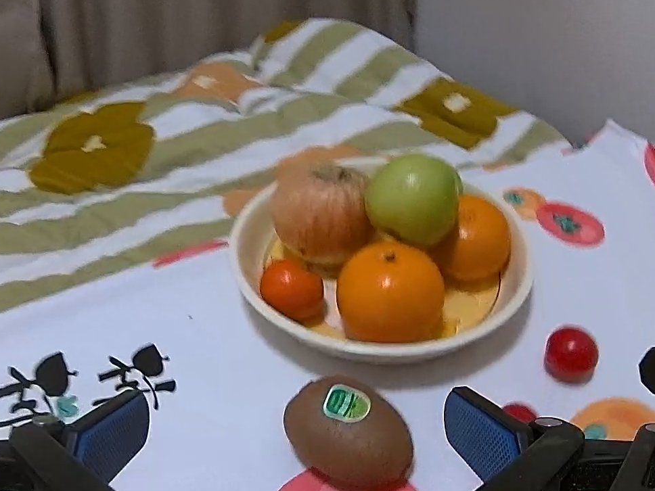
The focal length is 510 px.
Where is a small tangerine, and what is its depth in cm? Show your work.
Pixel: (292, 290)
Opposite edges: (263, 270), (323, 309)
Apparent span = sqrt((323 - 263)^2 + (309 - 270)^2) = 72 px
True span ≈ 4.3 cm
Distance from the camera = focal length * true span / apparent span = 510 * 4.3 / 72 = 30.5 cm
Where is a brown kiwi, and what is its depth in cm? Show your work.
Pixel: (348, 434)
Opposite edges: (318, 475), (384, 399)
Apparent span = sqrt((384 - 318)^2 + (475 - 399)^2) = 101 px
True span ≈ 4.7 cm
Distance from the camera = focal length * true span / apparent span = 510 * 4.7 / 101 = 23.7 cm
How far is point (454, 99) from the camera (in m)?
0.91
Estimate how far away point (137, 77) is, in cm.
123.6
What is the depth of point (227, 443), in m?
0.26
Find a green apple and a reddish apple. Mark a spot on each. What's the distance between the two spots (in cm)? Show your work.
Green apple: pixel (413, 197), depth ≈ 27.5 cm
Reddish apple: pixel (321, 214), depth ≈ 30.5 cm
Difference in the image plane ≈ 5.0 cm
Depth difference = 30.5 - 27.5 = 3.0 cm
Straight-line distance = sqrt(difference in the image plane^2 + depth difference^2) = sqrt(5.0^2 + 3.0^2) = 5.8 cm
